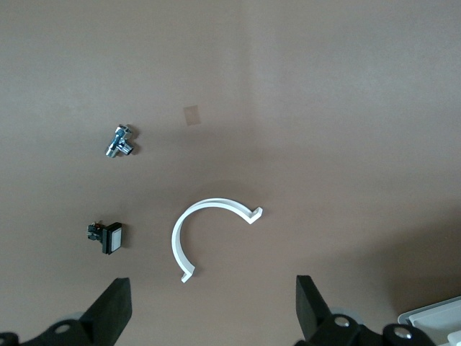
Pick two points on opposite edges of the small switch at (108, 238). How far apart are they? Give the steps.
Actual size ≈ 6.5 cm
Endpoints: (88, 238), (122, 238)
Size in the image = 122 - 88 = 34 px
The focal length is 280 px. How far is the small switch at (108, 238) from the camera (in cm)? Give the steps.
Depth = focal length × actual size / size in the image = 280 × 6.5 / 34 = 53.5 cm
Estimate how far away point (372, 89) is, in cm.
40.6
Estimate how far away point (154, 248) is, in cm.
52.0
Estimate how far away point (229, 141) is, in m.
0.451
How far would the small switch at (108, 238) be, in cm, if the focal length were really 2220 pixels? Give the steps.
Depth = focal length × actual size / size in the image = 2220 × 6.5 / 34 = 424.4 cm
